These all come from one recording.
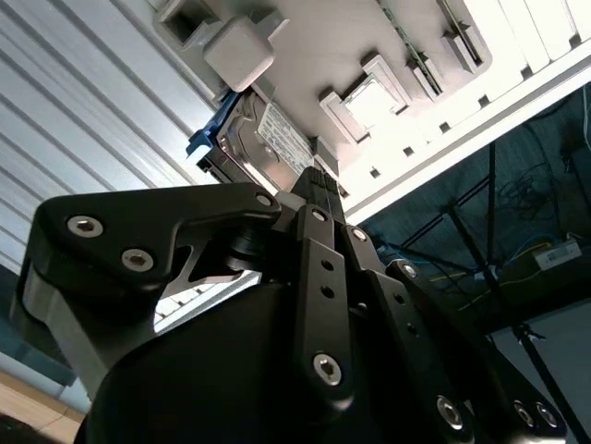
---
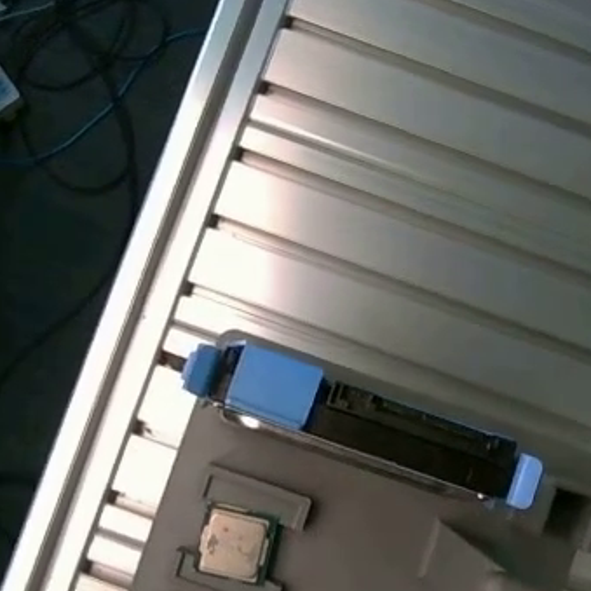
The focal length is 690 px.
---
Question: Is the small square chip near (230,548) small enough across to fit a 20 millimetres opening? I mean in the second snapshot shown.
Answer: no

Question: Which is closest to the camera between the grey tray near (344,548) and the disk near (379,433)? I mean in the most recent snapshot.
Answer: disk

